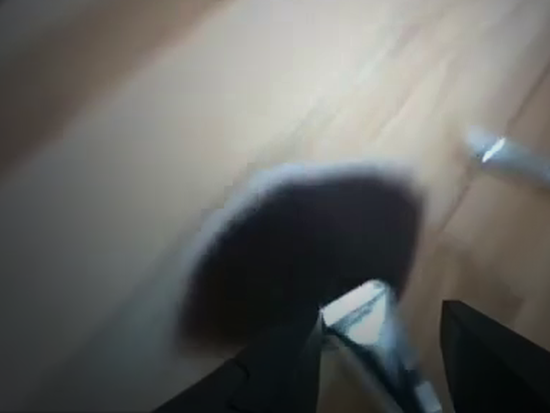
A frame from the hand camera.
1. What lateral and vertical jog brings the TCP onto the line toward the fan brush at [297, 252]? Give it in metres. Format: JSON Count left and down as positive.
{"left_m": 0.023, "down_m": -0.007}
